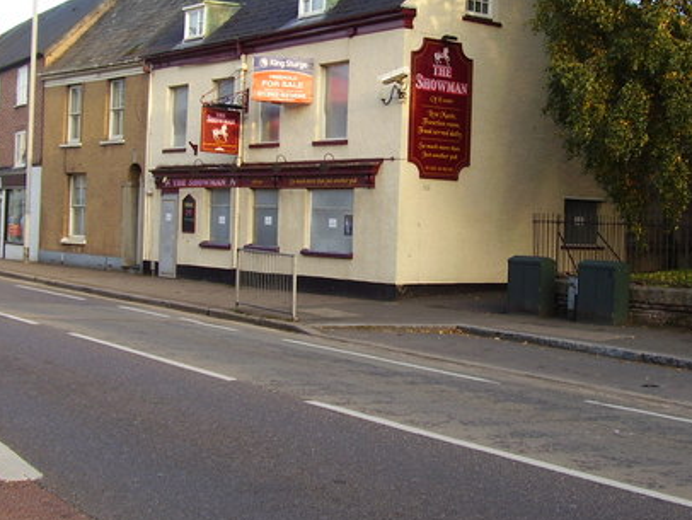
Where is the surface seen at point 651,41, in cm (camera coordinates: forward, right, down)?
(1571, 495, -353)

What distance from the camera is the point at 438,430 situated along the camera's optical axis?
27.5 ft

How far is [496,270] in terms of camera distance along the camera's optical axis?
22794 millimetres

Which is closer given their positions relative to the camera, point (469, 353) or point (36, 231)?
point (469, 353)

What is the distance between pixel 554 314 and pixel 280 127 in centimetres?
917

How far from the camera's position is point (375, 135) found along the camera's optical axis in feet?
71.3

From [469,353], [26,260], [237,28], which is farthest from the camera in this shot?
[26,260]

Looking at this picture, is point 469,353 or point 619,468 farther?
point 469,353

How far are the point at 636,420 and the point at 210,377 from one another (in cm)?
440

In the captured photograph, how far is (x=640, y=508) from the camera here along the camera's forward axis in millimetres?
6156

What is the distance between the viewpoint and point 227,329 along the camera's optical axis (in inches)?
645

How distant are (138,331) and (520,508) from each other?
32.2 ft

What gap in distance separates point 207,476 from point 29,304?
1329 cm

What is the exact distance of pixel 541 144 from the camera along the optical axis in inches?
923

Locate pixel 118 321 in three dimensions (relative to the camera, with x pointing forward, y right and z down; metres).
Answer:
(16.50, -3.70, 0.99)

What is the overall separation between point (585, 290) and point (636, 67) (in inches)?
160

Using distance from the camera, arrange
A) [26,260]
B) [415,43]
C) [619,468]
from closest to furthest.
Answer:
[619,468] → [415,43] → [26,260]

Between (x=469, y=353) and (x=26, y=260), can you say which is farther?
(x=26, y=260)

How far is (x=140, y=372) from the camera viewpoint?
10.8 m

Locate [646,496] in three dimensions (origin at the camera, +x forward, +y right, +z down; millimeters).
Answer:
(6446, 1960, 1543)

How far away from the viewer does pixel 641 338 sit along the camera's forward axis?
15533 mm

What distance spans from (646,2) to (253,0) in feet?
46.5

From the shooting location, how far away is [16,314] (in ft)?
54.5
